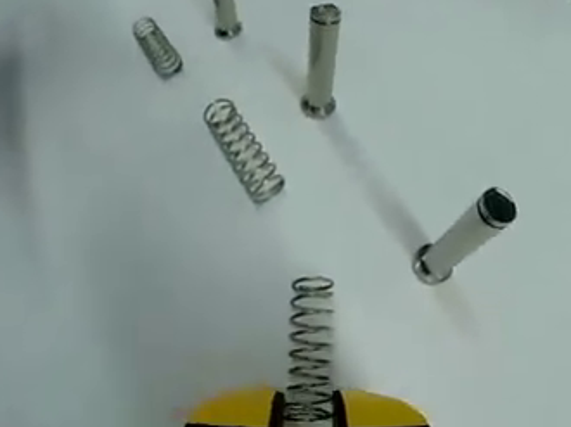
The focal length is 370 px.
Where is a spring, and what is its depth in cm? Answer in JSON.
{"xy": [308, 332], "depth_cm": 13.2}
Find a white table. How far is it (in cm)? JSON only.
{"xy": [558, 395], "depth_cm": 11.8}
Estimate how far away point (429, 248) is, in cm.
14.4
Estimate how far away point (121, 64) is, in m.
0.189
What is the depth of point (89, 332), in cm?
13.0
